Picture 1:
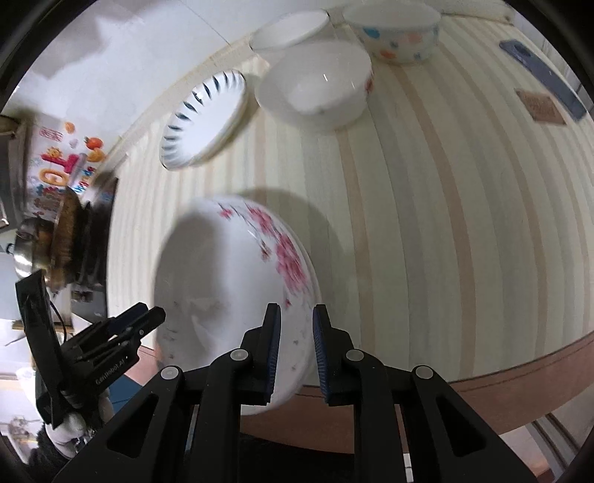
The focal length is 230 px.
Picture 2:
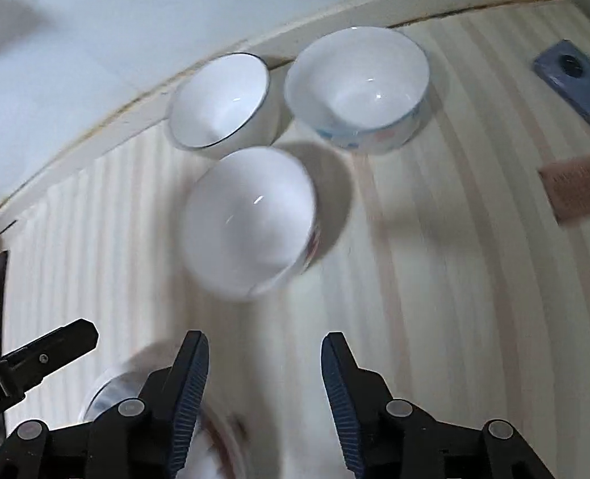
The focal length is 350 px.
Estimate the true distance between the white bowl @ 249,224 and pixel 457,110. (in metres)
~0.212 m
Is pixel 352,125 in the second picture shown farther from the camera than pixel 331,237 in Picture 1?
yes
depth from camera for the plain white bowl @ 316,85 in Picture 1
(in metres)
~0.210 m
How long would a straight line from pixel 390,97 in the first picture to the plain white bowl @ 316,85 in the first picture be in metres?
~0.084 m
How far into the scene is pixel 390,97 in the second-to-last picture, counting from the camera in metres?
~0.185 m
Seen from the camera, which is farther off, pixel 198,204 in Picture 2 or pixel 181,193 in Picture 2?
pixel 181,193 in Picture 2
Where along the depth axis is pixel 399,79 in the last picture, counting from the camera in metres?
~0.277 m
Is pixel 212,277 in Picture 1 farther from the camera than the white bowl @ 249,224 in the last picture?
no
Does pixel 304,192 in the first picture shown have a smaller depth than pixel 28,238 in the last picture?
yes
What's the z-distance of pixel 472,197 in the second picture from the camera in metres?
~0.244 m
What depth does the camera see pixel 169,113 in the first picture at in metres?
~0.371 m
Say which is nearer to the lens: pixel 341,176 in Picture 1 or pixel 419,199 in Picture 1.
pixel 419,199 in Picture 1
